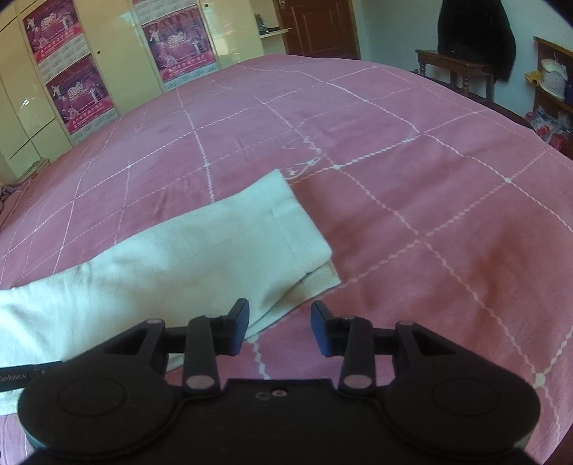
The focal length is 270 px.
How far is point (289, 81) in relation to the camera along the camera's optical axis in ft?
1.854

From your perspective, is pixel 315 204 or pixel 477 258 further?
pixel 315 204

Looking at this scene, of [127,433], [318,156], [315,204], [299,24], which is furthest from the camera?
[299,24]

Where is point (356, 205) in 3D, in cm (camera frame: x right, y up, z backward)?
(7.2, 3.7, -24.8)

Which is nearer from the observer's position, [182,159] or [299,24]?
[182,159]

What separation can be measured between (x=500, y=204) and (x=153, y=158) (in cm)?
54.7

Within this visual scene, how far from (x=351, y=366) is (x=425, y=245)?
0.166m

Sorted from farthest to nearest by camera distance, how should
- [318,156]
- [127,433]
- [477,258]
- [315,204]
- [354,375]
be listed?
[318,156]
[315,204]
[477,258]
[354,375]
[127,433]

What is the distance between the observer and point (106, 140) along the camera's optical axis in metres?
0.783

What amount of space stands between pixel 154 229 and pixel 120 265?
0.059 meters

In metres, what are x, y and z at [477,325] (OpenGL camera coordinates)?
(0.133, -0.055, -0.139)

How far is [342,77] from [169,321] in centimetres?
59.1

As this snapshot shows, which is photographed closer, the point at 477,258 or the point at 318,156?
the point at 477,258

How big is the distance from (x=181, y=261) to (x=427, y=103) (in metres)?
0.458

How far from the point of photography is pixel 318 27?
1.888 meters

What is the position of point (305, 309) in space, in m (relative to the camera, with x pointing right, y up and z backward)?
(0.017, -0.045, -0.180)

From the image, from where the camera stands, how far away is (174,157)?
435 mm

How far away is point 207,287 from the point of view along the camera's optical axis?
0.706 feet

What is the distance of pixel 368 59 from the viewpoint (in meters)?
2.234

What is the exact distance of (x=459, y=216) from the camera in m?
0.203

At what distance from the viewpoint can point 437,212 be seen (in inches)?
8.41

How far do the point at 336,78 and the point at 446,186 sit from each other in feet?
1.415

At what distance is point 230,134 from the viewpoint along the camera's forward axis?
441mm
